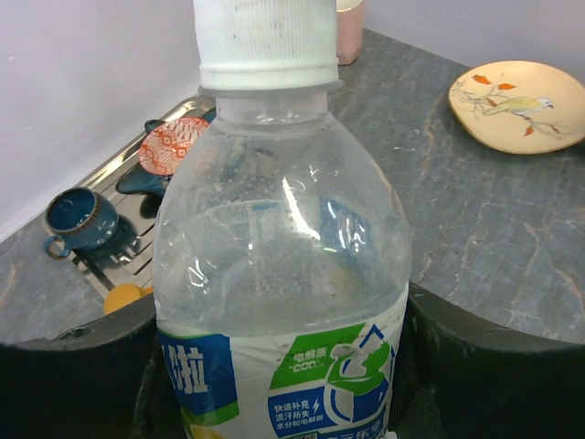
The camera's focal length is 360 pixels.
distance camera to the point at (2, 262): 21.5 in
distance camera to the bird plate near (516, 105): 21.9 in
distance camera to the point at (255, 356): 2.8 in
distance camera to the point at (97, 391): 2.4 in
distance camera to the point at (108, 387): 2.5 in
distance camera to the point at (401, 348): 4.0 in
